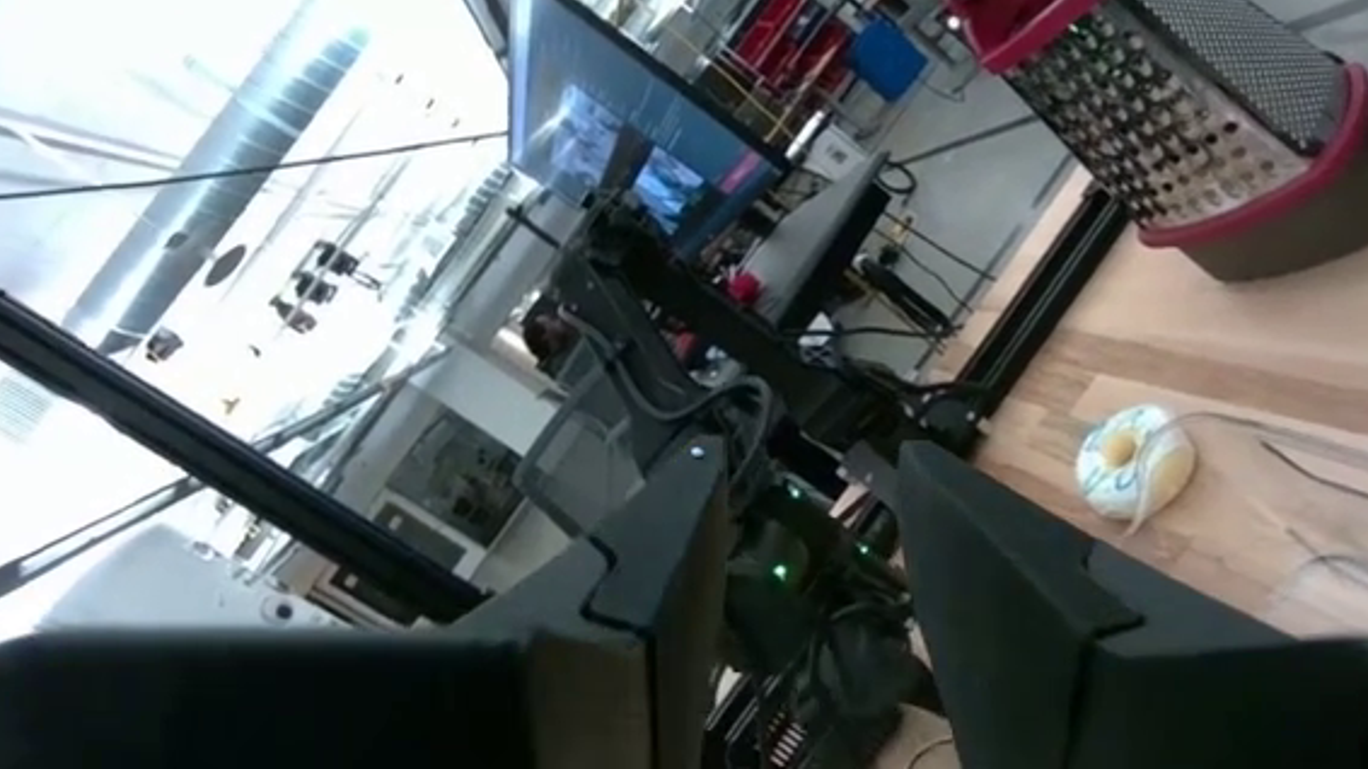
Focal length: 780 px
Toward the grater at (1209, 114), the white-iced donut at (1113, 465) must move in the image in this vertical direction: up.
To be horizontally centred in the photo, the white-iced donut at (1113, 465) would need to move left.
